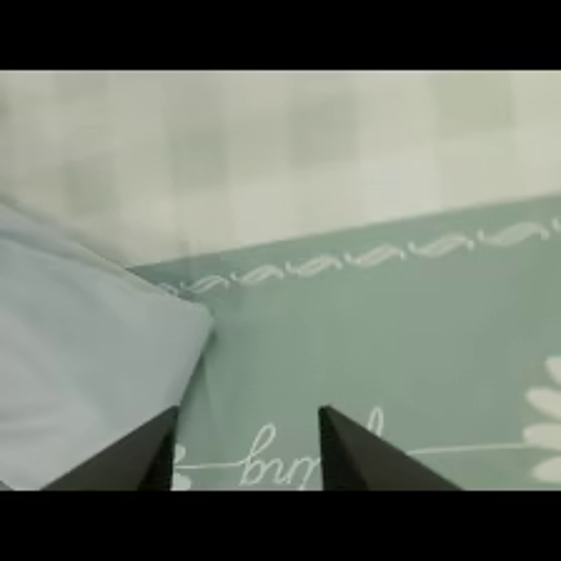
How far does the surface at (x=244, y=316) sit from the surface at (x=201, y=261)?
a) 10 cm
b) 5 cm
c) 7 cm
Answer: b
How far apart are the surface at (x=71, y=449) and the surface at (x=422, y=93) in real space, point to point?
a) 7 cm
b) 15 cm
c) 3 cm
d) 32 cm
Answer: d
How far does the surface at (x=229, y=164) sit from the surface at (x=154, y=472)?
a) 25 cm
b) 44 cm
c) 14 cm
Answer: a
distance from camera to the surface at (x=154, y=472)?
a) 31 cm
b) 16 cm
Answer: b
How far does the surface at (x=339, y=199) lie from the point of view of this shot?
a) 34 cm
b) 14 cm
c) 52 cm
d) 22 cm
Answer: a
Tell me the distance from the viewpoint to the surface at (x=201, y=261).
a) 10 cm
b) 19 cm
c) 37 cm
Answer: c
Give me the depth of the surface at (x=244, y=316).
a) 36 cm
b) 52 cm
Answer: a
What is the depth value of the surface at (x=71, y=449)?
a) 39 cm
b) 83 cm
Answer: a
